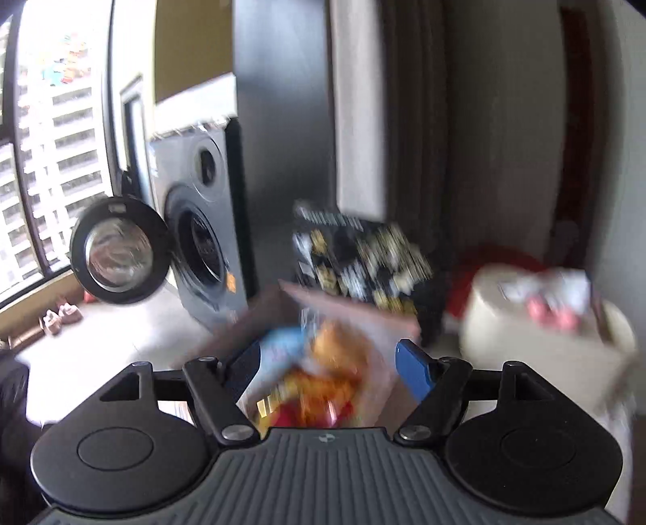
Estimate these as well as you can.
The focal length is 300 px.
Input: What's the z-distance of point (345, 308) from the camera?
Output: Approx. 14.4 in.
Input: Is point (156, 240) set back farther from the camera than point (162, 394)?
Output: Yes.
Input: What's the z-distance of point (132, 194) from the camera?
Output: Approx. 56.4 in.
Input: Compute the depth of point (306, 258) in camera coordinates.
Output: Approx. 17.9 in.
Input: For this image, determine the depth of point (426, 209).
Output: Approx. 24.3 in.
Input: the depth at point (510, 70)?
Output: Approx. 18.9 in.
